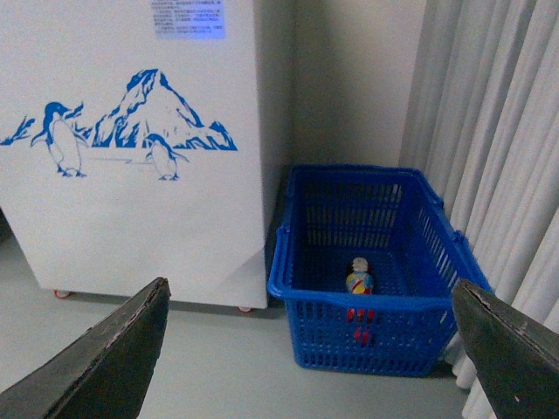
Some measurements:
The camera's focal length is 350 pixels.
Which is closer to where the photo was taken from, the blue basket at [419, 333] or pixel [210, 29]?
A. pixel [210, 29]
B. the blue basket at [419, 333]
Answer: A
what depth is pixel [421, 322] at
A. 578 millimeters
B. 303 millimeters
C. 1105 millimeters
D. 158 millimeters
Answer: A
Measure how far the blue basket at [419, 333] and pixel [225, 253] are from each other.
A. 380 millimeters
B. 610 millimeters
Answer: A
